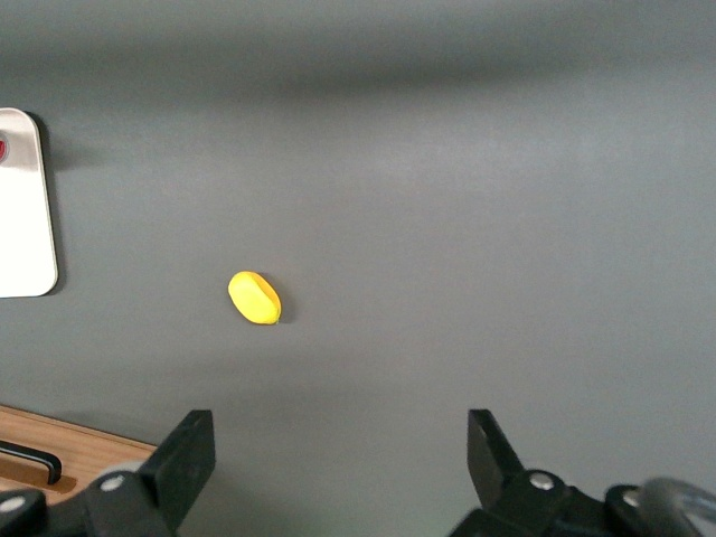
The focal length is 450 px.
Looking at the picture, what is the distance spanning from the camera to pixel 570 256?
59.4cm

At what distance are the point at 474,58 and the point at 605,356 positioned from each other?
43.6 centimetres

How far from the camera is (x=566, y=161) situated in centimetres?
57.4

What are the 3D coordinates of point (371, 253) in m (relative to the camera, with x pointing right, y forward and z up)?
(0.010, 0.599, 0.016)

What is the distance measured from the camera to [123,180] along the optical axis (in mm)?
594

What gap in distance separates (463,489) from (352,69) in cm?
62.4

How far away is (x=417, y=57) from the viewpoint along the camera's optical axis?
0.56m

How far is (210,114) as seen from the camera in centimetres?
57.6

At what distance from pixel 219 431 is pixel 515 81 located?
62.5 cm

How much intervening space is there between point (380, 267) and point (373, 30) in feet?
0.98

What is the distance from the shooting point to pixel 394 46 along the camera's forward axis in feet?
1.83

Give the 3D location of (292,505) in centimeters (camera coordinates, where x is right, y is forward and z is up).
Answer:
(-10.8, 66.5, -35.7)

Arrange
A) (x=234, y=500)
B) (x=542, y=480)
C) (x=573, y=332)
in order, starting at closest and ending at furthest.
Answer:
(x=542, y=480), (x=573, y=332), (x=234, y=500)

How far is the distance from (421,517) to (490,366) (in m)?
0.26

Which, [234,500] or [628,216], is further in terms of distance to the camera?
[234,500]

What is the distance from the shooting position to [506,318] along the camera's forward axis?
61.0cm

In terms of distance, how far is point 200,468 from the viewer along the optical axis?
0.431 ft

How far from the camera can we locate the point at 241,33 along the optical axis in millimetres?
559

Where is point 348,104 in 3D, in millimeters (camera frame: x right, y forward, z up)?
(-21, 572, 207)

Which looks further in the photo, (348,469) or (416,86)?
(348,469)

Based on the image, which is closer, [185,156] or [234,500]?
[185,156]

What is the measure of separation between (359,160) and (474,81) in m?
0.17

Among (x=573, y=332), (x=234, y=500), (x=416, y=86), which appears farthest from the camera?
(x=234, y=500)
